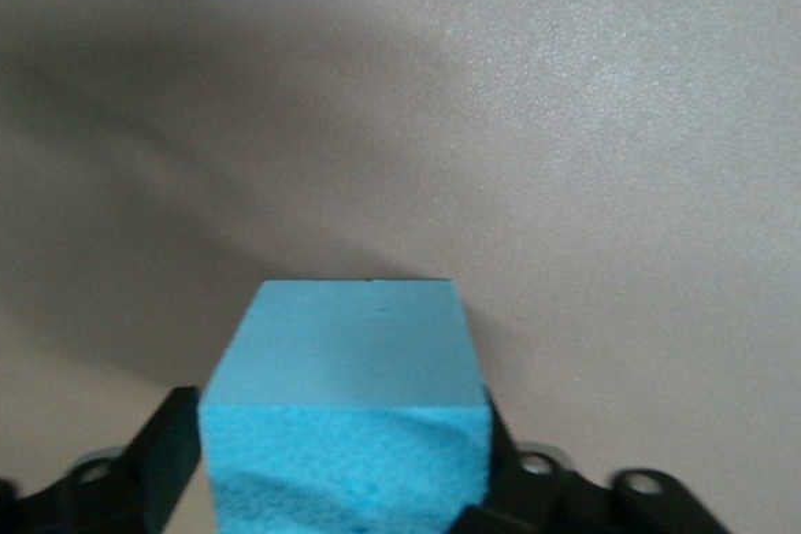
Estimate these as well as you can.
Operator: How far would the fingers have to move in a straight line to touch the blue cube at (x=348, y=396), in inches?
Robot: 2.4
